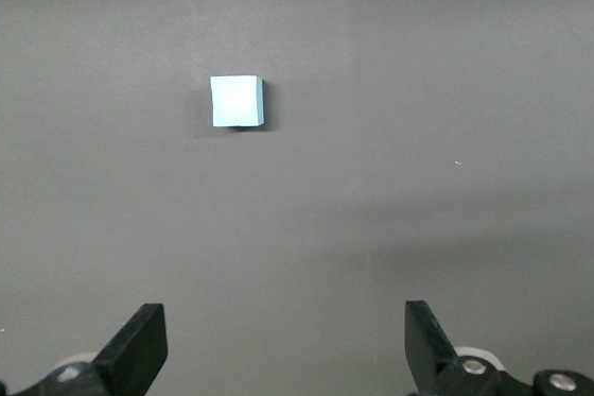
(1) What's the actual width across the blue block? (in millimetres)
Solution: 62 mm
